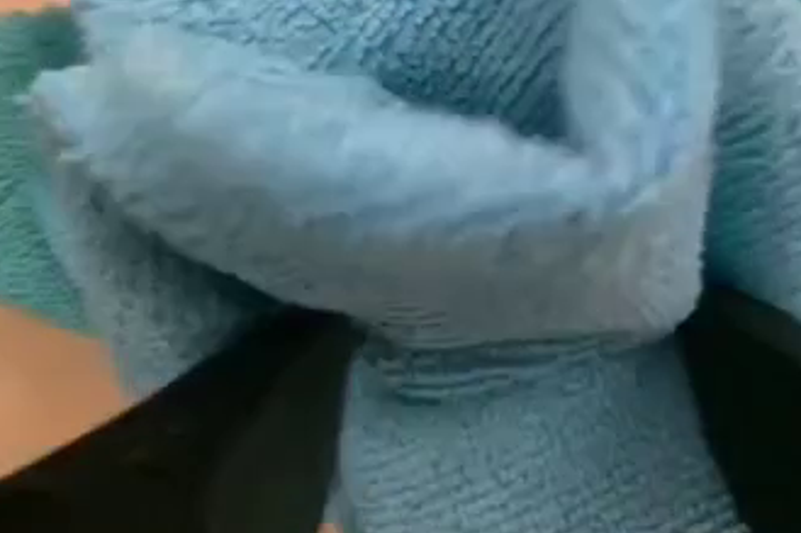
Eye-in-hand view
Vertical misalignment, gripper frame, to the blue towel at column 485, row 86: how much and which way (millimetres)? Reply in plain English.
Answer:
Nudge it 34 millimetres up.
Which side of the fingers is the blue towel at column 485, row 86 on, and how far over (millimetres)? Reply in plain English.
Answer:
I'd say 7 millimetres left.
